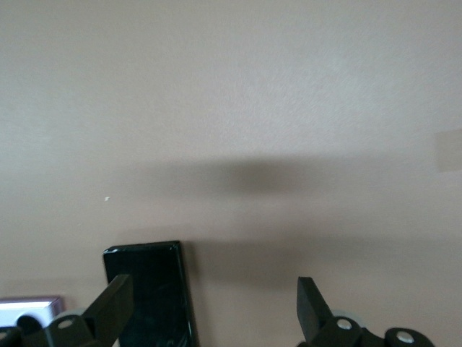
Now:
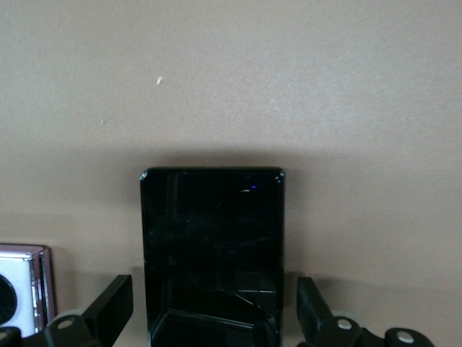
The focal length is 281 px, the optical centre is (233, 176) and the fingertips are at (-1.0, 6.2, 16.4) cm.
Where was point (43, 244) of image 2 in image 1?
[57, 295]
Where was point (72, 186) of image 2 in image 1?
[69, 262]
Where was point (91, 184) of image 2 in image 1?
[79, 260]
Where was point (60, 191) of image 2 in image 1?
[63, 265]
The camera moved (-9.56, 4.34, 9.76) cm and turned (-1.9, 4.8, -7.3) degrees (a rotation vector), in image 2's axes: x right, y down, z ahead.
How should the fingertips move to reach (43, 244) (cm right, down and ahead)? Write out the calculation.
Same point in image 1: (57, 295)
Lens distortion: small, but the point shifts too little to triangulate reliably
Depth by eye ≈ 15.6 cm
Right of the camera ≈ -10.7 cm
Down from the camera ≈ 3.8 cm
Offset = (right, down, depth) - fingertips = (-10.7, 3.8, 15.6) - (-1.0, 6.2, 16.4) = (-9.7, -2.4, -0.8) cm
Is that point where the fingertips would close? no
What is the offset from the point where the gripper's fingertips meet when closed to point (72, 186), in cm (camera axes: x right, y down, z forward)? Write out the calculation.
Same point in image 1: (69, 262)
Lens distortion: small
With the camera's turn undone = (69, 262) rotated by (1.9, -4.8, 7.3) degrees = (28, 232)
Shift in y = 232 - 186 = 46 px
Pixels from centre = 232 - 176 = 56 px
Depth = (focal length · move down - pixels from centre · move ahead) / shift = (281 · 4.34 - 56 · 9.76) / 46 = (1219.54 - 546.56) / 46 = 672.98 / 46 = 14.6 cm
Right of the camera = (x - centre x) · depth / focal length = (72 - 233) · 14.6 / 281 = -8.4 cm
Down from the camera = (y - centre y) · depth / focal length = (186 - 176) · 14.6 / 281 = 0.5 cm
Offset = (right, down, depth) - fingertips = (-8.4, 0.5, 14.6) - (-1.0, 6.2, 16.4) = (-7.4, -5.7, -1.8) cm
Is that point where the fingertips would close? no
